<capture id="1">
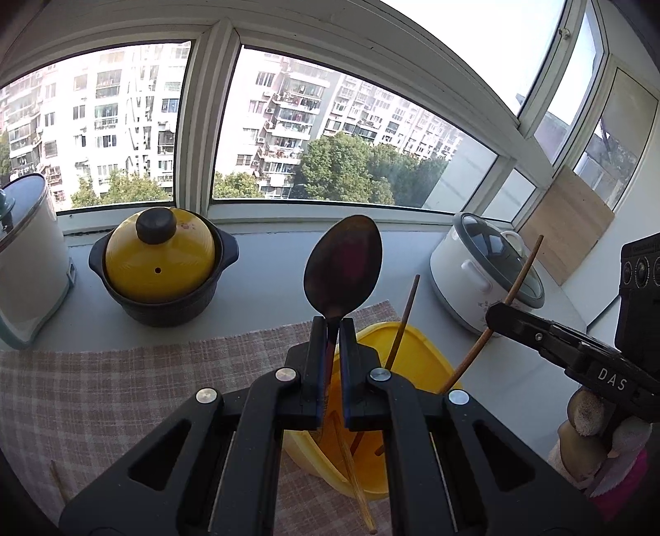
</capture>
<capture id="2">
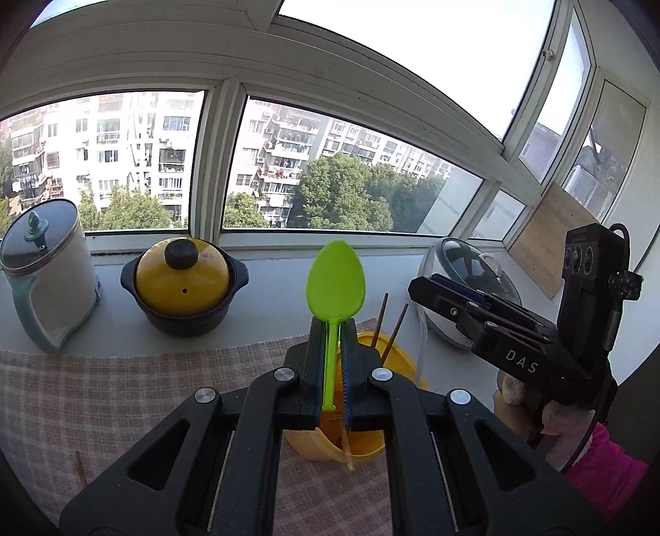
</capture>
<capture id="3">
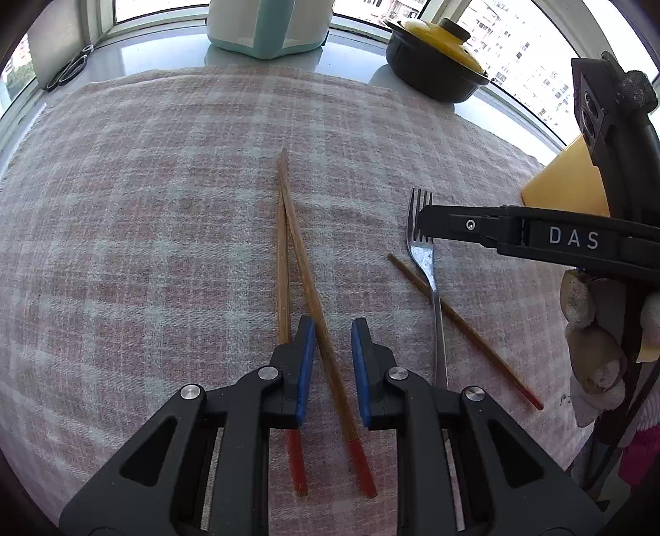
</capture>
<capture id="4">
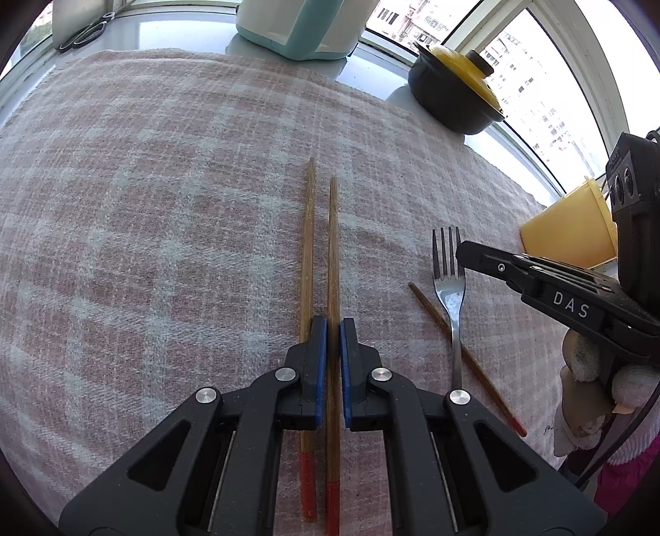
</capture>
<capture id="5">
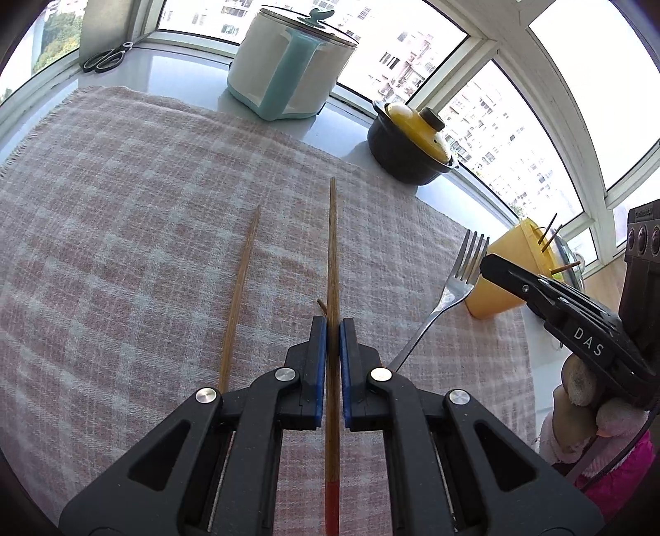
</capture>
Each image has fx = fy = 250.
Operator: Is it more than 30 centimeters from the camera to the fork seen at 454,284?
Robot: nope
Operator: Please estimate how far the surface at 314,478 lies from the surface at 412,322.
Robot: 19.1 centimeters
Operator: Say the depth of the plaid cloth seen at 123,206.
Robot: 16.5 centimeters
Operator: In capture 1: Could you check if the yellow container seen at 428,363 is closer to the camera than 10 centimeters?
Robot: nope
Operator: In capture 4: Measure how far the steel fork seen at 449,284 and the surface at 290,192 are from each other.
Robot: 12.6 centimeters
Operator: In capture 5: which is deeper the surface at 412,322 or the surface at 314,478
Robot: the surface at 412,322
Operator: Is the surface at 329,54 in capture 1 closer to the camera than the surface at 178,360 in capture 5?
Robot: nope
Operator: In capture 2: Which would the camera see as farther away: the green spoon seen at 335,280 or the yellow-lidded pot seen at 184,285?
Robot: the yellow-lidded pot
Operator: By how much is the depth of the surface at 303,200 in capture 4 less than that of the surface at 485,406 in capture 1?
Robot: 18.0 centimeters
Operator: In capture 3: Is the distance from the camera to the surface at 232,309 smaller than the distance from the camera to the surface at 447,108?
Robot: yep
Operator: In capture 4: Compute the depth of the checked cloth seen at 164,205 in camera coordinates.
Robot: 11.5 centimeters
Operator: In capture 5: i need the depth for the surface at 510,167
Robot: 60.2 centimeters
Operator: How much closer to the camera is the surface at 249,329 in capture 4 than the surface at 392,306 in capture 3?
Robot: 4.0 centimeters
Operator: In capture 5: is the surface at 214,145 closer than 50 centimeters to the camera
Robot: yep
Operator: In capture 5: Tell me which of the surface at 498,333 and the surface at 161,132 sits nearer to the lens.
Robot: the surface at 161,132
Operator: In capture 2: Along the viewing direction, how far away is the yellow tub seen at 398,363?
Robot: 27.7 centimeters
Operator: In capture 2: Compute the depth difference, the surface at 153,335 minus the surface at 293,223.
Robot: -28.5 centimeters
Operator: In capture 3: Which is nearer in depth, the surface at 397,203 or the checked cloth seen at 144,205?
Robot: the checked cloth seen at 144,205
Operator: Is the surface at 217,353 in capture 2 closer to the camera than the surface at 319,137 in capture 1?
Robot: yep
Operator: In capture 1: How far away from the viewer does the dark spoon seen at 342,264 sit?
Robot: 11.7 centimeters
